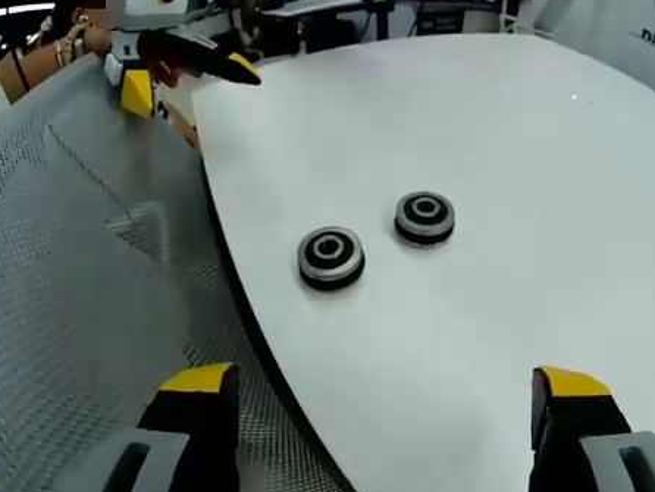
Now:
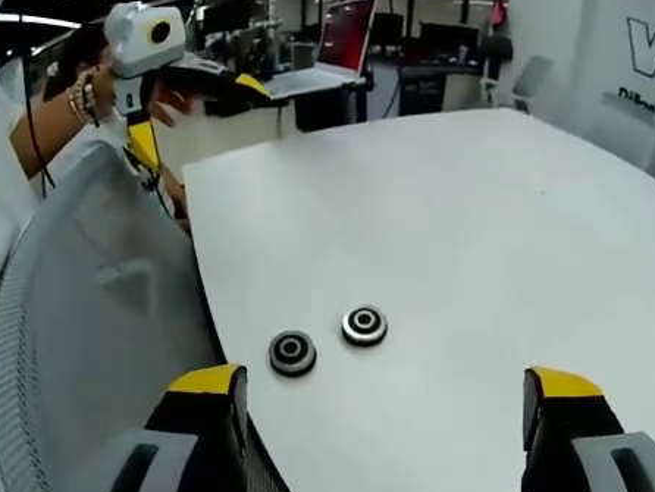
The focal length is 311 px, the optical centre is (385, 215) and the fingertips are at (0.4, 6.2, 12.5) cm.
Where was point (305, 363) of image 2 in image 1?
[348, 270]
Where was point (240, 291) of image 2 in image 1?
[257, 209]
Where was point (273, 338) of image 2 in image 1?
[304, 238]
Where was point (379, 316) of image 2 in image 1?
[445, 205]
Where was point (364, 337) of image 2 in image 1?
[426, 229]
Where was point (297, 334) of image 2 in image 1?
[337, 230]
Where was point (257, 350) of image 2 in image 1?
[281, 261]
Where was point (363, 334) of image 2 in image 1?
[424, 225]
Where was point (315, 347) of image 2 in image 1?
[361, 245]
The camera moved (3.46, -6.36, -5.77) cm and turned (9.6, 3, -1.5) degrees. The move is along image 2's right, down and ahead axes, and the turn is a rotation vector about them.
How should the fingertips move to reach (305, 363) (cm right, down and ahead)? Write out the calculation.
Match in image 1: (348, 270)
Lens distortion: too large to triangulate
Depth ≈ 23.7 cm
Right of the camera ≈ -6.8 cm
Down from the camera ≈ 12.6 cm
From the fingertips = (right, down, depth) - fingertips = (-6.8, 12.6, 23.7) - (0.4, 6.2, 12.5) = (-7.2, 6.4, 11.2) cm
Is that point where the fingertips would close? no
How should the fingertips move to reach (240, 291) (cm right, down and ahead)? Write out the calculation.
Match in image 1: (257, 209)
Lens distortion: too large to triangulate
Depth ≈ 31.3 cm
Right of the camera ≈ -16.2 cm
Down from the camera ≈ 8.4 cm
From the fingertips = (right, down, depth) - fingertips = (-16.2, 8.4, 31.3) - (0.4, 6.2, 12.5) = (-16.6, 2.2, 18.8) cm
Is that point where the fingertips would close? no
